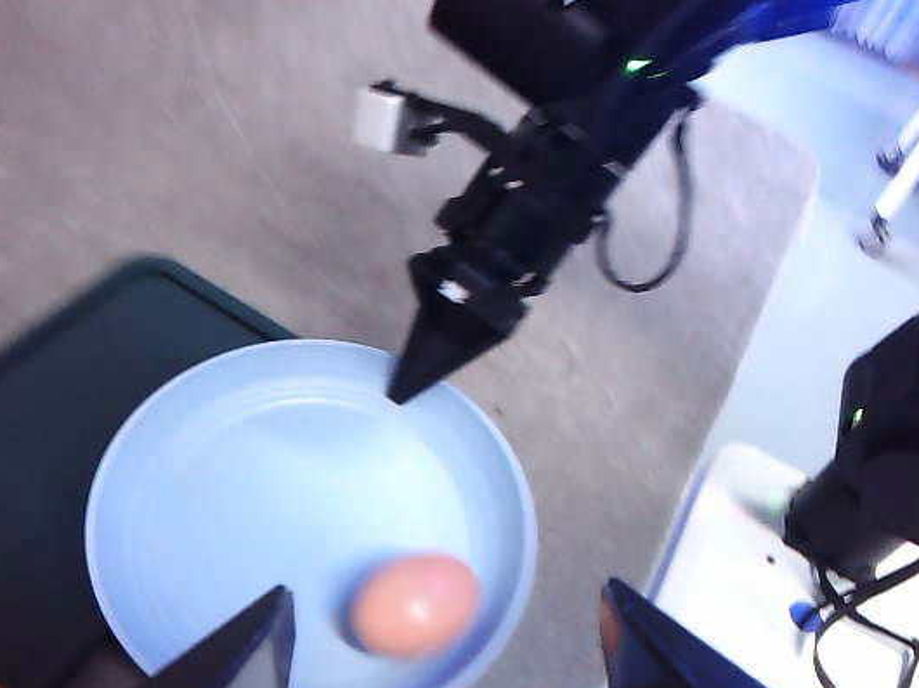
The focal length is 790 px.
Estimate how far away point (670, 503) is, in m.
0.508
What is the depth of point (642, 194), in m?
0.720
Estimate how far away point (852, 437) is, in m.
0.423
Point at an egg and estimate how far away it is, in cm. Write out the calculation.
Pixel: (415, 605)
Edges: (351, 605), (477, 605)
Size in the image = 477 - 351 = 126 px
Actual size ≈ 5.7 cm
Distance from the camera = focal length · actual size / size in the image = 790 · 5.7 / 126 = 35.7 cm
